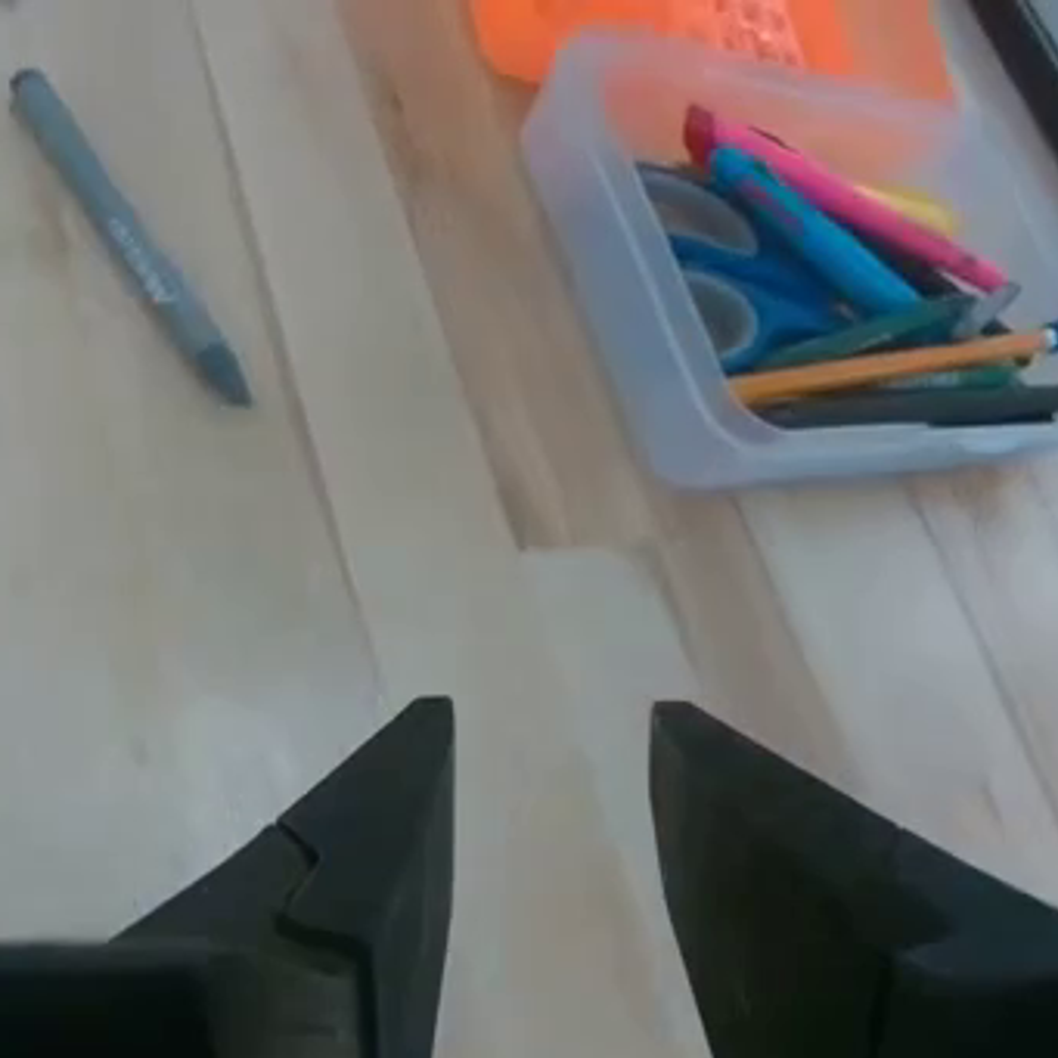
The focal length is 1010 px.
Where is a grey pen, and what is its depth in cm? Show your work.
Pixel: (141, 262)
Endpoints: (16, 75), (242, 405)
Size in the image = √((242 − 16)² + (405 − 75)²) = 400 px
Real size ≈ 8.9 cm
Depth = focal length × real size ÷ size in the image = 1010 × 8.9 ÷ 400 = 22.5 cm
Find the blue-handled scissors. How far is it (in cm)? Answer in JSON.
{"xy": [761, 299], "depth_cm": 30.0}
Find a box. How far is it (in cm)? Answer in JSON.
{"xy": [625, 82], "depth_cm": 29.0}
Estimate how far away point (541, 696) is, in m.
0.22
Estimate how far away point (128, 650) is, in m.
0.18
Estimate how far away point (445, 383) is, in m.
0.25
